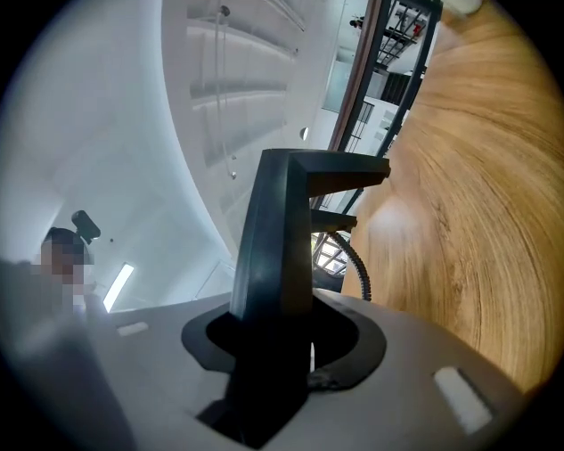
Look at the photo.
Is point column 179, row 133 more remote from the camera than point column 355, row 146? No.
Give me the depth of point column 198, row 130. 1.01 metres from the camera.
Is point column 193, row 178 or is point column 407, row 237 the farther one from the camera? The more distant is point column 193, row 178.
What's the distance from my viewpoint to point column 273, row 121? Looks like 4.07 metres.
